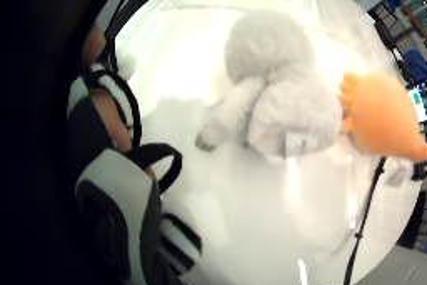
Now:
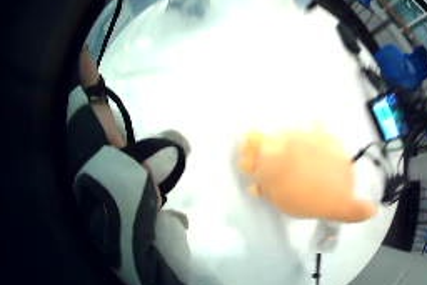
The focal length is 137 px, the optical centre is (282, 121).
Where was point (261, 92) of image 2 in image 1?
[338, 58]
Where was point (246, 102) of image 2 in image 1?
[330, 62]
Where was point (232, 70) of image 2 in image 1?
[316, 37]
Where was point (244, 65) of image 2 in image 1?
[323, 36]
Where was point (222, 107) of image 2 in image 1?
[315, 61]
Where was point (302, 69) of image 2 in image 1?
[359, 50]
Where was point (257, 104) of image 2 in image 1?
[338, 66]
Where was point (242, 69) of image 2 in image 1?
[322, 38]
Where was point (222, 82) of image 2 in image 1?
[311, 43]
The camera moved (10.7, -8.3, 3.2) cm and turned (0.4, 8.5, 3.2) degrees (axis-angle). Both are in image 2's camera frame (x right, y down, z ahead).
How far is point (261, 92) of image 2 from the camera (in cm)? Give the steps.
Same point in image 1: (338, 58)
Lens distortion: too large to triangulate
Estimated depth ≈ 22.9 cm
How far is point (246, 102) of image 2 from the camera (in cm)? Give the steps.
Same point in image 1: (330, 62)
Lens distortion: too large to triangulate
Estimated depth ≈ 21.1 cm
